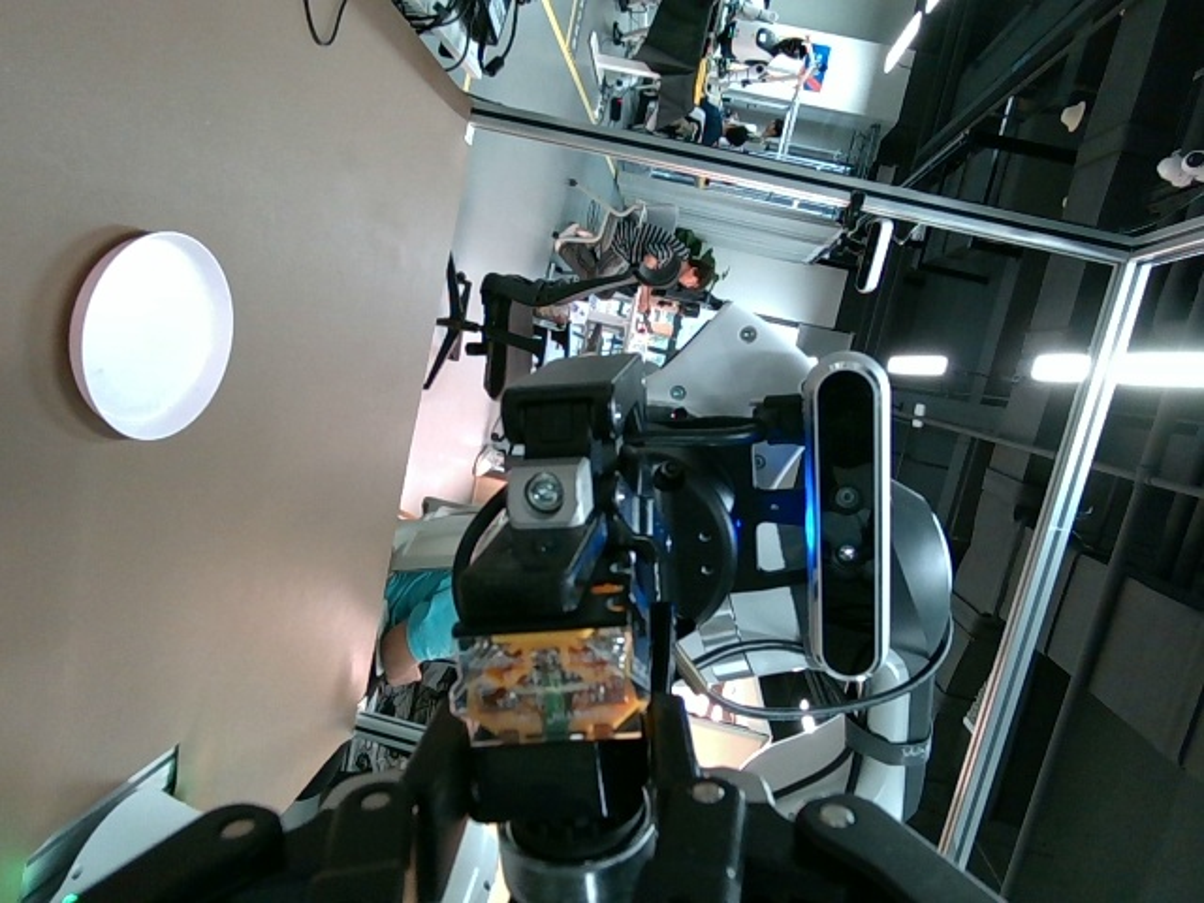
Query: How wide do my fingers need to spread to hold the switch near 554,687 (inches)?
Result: 0.8
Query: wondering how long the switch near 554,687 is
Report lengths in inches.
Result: 1.4
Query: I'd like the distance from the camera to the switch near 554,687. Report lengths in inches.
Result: 5.4
